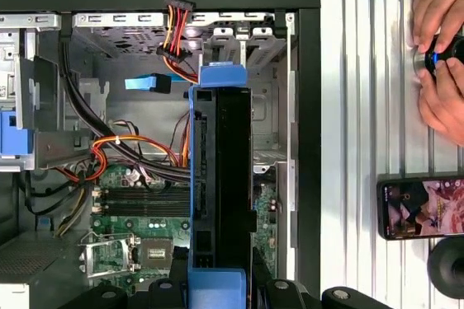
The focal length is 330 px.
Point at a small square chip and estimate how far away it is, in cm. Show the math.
Position in the image: (156, 250)
Edges: (156, 239), (156, 268)
Apparent size = 268 - 239 = 29 px
Physical size: about 3.9 cm
Distance = focal length * physical size / apparent size = 330 * 3.9 / 29 = 44.4 cm
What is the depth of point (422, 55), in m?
0.441
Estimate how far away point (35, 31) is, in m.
0.294
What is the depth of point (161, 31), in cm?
30.9
